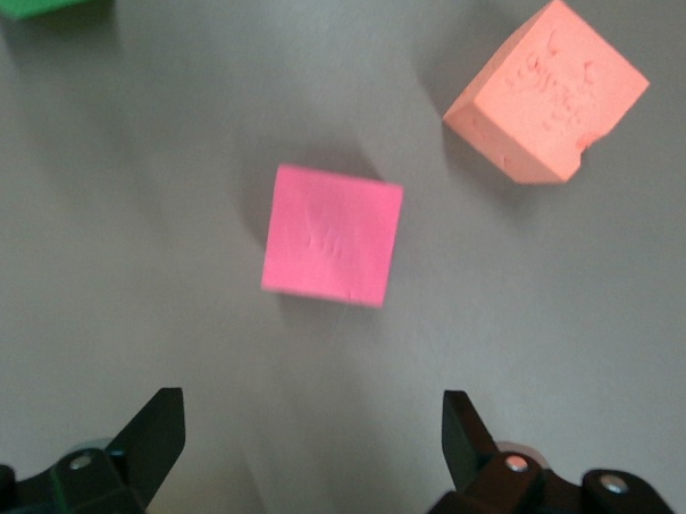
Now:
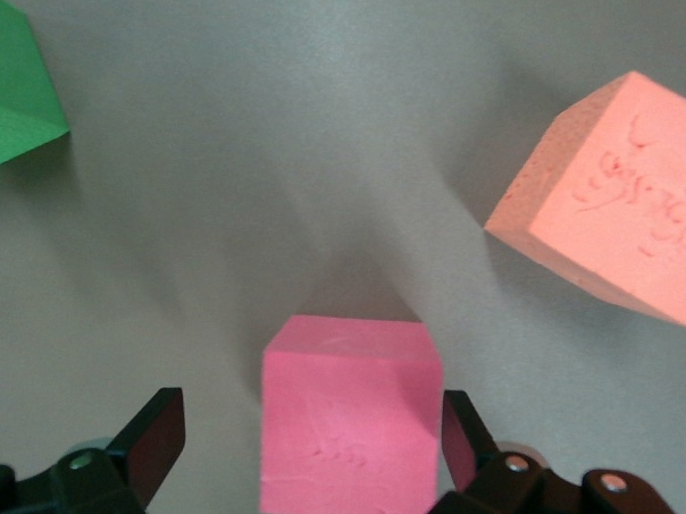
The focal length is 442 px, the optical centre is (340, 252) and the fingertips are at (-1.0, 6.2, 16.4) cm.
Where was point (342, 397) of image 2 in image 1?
[330, 206]
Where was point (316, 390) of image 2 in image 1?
[311, 200]
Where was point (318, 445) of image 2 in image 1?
[309, 238]
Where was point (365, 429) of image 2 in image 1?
[344, 230]
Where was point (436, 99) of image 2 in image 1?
[420, 12]
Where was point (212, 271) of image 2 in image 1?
[226, 127]
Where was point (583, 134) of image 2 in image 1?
[518, 40]
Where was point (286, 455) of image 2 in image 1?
[285, 244]
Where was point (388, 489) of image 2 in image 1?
[356, 274]
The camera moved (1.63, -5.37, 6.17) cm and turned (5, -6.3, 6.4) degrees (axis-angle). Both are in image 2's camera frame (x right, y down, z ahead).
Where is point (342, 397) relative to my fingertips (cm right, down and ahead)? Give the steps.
In image 1: (330, 206)
Lens distortion: small
With the camera's turn undone = (330, 206) rotated by (-5, 6.3, -6.4) degrees = (376, 243)
Disparity in y = 243 - 397 = -154 px
Pixels from centre = 243 - 252 = -9 px
Depth = (focal length * move down - pixels from centre * move ahead) / disparity = (442 * (-5.37) - (-9) * 6.17) / (-154) = (-2373.54 - (-55.53)) / (-154) = -2318.01 / (-154) = 15.1 cm
Right of the camera = (x - centre x) * depth / focal length = (342 - 340) * 15.1 / 442 = 0.1 cm
Down from the camera = (y - centre y) * depth / focal length = (397 - 252) * 15.1 / 442 = 5.0 cm
Offset = (right, down, depth) - fingertips = (0.1, 5.0, 15.1) - (-1.0, 6.2, 16.4) = (1.1, -1.2, -1.3) cm
Would the fingertips close on that exact spot? maybe
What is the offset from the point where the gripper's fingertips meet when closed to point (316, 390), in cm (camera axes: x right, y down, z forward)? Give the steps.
In image 1: (311, 200)
Lens distortion: small
With the camera's turn undone = (311, 200) rotated by (-5, 6.3, -6.4) degrees = (356, 240)
Disparity in y = 240 - 390 = -150 px
Pixels from centre = 240 - 252 = -12 px
Depth = (focal length * move down - pixels from centre * move ahead) / disparity = (442 * (-5.37) - (-12) * 6.17) / (-150) = (-2373.54 - (-74.04)) / (-150) = -2299.5 / (-150) = 15.3 cm
Right of the camera = (x - centre x) * depth / focal length = (316 - 340) * 15.3 / 442 = -0.8 cm
Down from the camera = (y - centre y) * depth / focal length = (390 - 252) * 15.3 / 442 = 4.8 cm
Offset = (right, down, depth) - fingertips = (-0.8, 4.8, 15.3) - (-1.0, 6.2, 16.4) = (0.2, -1.4, -1.1) cm
Would the fingertips close on that exact spot? maybe
